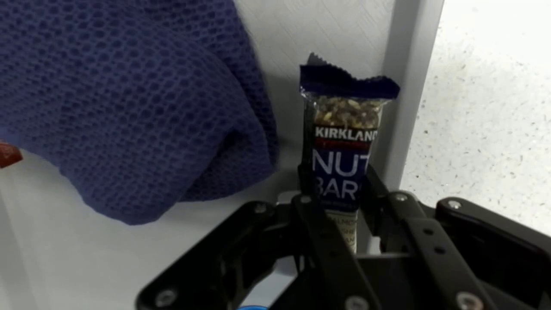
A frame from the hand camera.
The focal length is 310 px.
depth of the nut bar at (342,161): 14.6 centimeters.
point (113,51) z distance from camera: 13.2 centimeters.
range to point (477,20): 17.5 centimeters.
